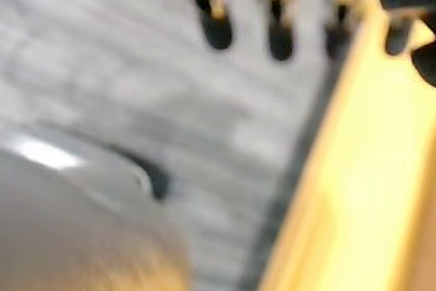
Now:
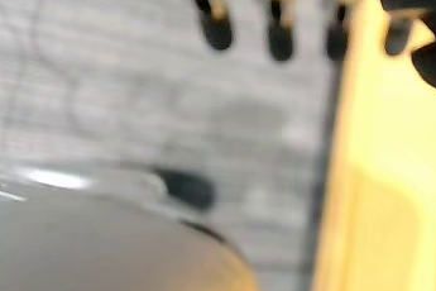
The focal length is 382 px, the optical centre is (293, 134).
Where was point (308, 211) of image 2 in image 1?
[264, 228]
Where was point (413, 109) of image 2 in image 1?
[391, 149]
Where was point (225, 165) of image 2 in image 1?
[190, 161]
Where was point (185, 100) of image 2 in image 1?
[165, 86]
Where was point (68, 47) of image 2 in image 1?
[57, 1]
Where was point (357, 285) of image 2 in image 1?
out of view
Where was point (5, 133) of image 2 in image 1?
out of view
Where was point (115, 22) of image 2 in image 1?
out of view
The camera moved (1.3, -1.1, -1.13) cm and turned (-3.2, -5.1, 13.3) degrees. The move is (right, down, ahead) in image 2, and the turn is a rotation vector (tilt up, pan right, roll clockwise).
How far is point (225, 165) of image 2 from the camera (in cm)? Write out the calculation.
In image 1: (190, 161)
Lens distortion: small
With the camera's turn undone = (190, 161) rotated by (3.2, 5.1, -13.3) degrees = (232, 158)
Shift in x = 232 - 225 = 7 px, too small to triangulate
Depth ≈ 59.2 cm
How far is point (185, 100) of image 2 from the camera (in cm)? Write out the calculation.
In image 1: (165, 86)
Lens distortion: small
With the camera's turn undone = (165, 86) rotated by (3.2, 5.1, -13.3) degrees = (191, 92)
Shift in y = 92 - 100 = -8 px, too small to triangulate
Depth ≈ 57.9 cm
